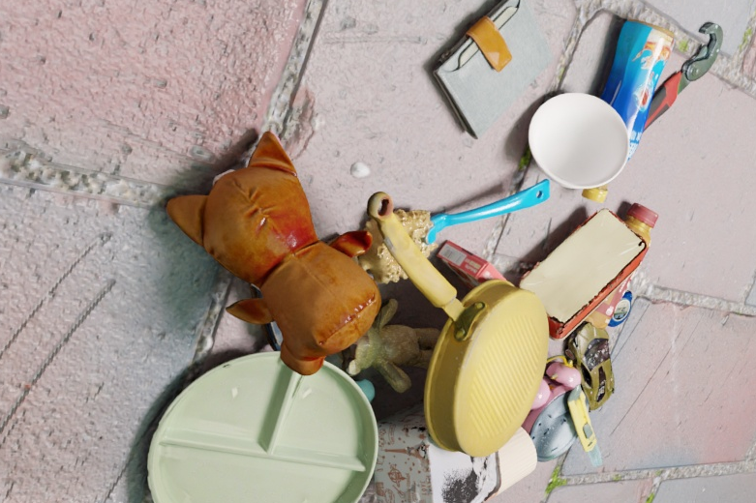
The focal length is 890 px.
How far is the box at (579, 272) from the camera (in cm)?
112.3
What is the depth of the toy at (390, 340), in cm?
99.8
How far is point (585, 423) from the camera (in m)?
1.260
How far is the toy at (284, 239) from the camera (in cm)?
80.0
